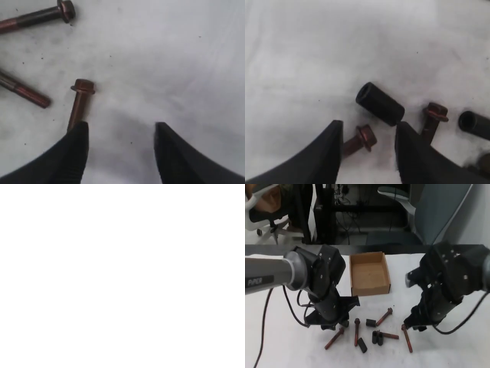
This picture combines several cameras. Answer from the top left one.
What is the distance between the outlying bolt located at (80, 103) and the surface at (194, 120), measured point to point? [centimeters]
~10.7 centimeters

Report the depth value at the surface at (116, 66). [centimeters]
~17.4 centimeters

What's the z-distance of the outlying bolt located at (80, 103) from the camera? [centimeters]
~16.3 centimeters

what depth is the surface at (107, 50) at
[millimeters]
~174 millimeters

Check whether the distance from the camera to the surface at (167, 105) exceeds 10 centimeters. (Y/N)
Y

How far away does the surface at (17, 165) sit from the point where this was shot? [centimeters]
~16.6 centimeters

